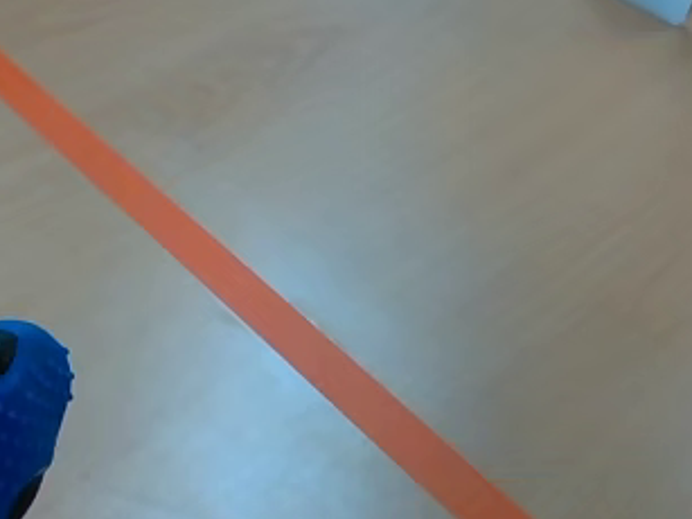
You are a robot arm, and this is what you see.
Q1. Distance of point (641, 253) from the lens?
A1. 382 mm.

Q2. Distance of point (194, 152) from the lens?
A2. 409 mm.

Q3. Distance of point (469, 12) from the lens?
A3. 488 mm.

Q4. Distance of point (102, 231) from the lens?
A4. 376 mm.

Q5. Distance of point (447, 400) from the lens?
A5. 330 mm.

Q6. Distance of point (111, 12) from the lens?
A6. 474 mm.

